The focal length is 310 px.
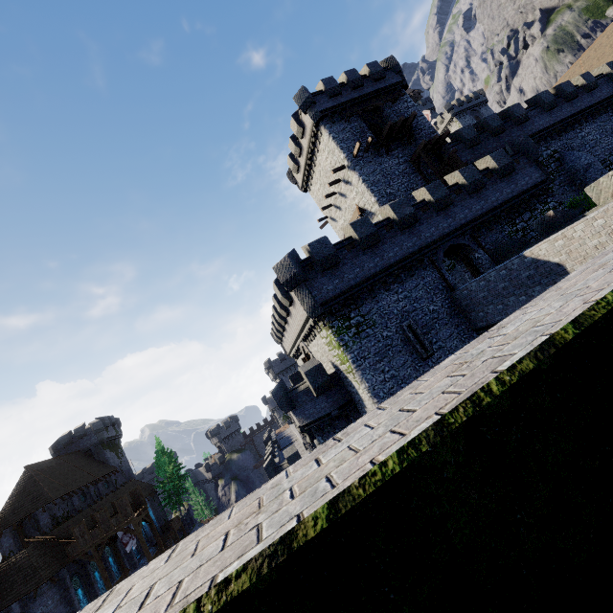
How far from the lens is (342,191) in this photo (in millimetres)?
29969

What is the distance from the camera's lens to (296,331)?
24.8 meters

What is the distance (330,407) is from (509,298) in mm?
12062

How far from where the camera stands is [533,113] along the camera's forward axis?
27.9 meters

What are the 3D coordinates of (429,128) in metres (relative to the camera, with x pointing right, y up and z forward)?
(11.63, 16.79, 28.97)

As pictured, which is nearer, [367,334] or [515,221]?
[367,334]

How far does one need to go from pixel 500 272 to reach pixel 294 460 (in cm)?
2433

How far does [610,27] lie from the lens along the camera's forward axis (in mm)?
44906

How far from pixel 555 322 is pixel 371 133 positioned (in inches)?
1208

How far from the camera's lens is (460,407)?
138 cm

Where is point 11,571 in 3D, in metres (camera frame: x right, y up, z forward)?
(-25.56, -22.91, 26.52)

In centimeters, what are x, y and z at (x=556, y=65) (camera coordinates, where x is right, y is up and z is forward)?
(5978, 5772, 7344)

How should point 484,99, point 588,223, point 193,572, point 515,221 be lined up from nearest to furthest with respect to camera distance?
point 193,572, point 588,223, point 515,221, point 484,99

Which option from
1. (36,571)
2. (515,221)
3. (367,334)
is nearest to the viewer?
(367,334)

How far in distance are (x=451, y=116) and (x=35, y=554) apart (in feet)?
309

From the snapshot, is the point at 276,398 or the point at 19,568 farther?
the point at 19,568

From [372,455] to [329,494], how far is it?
26cm

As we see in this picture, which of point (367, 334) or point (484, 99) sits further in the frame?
point (484, 99)

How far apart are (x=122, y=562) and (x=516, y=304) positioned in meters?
41.8

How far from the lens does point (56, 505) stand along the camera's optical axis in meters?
34.3

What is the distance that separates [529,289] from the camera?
14.1m

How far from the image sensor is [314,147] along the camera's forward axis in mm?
30281

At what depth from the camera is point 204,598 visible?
1.08m
